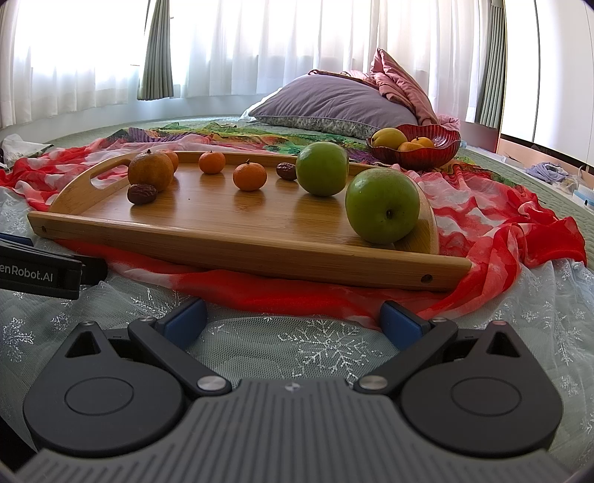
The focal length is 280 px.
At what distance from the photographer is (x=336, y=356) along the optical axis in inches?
4.67

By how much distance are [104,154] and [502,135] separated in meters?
1.895

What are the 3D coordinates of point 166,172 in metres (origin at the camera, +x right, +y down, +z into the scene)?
(-0.135, -0.067, 0.261)

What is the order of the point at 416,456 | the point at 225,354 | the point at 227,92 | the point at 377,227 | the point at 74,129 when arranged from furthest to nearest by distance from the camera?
the point at 227,92 → the point at 74,129 → the point at 377,227 → the point at 225,354 → the point at 416,456

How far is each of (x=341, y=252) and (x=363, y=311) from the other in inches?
1.41

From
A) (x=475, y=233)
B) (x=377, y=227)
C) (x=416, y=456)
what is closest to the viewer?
(x=416, y=456)

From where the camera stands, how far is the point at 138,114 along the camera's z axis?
1547 millimetres

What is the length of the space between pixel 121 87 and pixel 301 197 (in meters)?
1.700

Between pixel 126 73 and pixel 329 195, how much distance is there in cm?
178.1

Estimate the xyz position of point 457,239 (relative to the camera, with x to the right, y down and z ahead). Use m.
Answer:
(0.150, 0.002, 0.225)

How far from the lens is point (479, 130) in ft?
4.624

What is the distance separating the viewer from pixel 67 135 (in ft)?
3.211

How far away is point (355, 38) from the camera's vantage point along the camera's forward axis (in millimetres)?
1325

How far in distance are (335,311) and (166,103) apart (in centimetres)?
203.6

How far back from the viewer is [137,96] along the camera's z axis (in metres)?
1.436

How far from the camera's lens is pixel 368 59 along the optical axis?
136.9 centimetres

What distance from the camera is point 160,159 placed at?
25.5 centimetres

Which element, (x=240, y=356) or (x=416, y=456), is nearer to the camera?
(x=416, y=456)

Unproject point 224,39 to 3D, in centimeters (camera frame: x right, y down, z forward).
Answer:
(-46.0, -128.1, 142.1)

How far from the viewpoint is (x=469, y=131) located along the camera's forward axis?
56.82 inches

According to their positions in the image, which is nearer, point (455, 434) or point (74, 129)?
point (455, 434)

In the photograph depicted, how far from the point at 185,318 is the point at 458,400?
10.2 cm

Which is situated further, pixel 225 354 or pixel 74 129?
pixel 74 129
